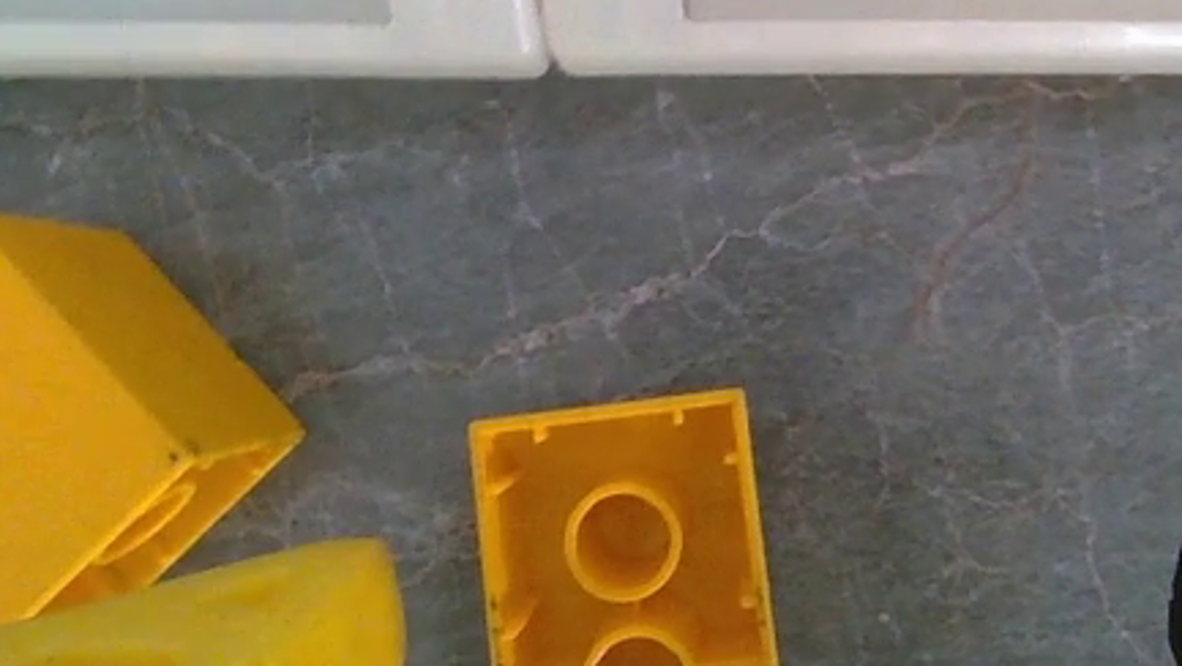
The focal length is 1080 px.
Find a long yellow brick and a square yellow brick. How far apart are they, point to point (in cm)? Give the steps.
Long yellow brick: pixel (631, 618), depth ≈ 12.4 cm
Square yellow brick: pixel (47, 413), depth ≈ 11.4 cm
Difference across the image ≈ 6.7 cm
Depth difference = 12.4 − 11.4 = 1.0 cm
Total distance = √(difference across the image² + depth difference²) = √(6.7² + 1.0²) = 6.8 cm
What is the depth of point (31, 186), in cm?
14.7
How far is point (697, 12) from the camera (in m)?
0.115
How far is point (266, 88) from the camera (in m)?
0.149
